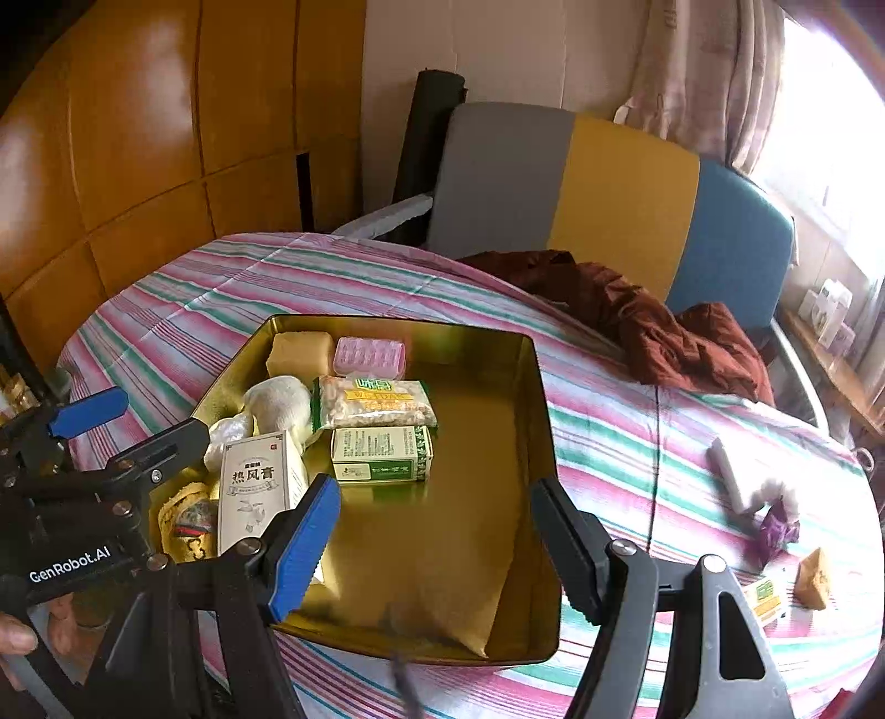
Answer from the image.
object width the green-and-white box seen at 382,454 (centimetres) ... 4
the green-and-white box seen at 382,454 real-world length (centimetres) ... 7
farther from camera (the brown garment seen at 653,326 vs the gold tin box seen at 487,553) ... brown garment
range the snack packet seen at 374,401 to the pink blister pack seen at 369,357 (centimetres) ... 6
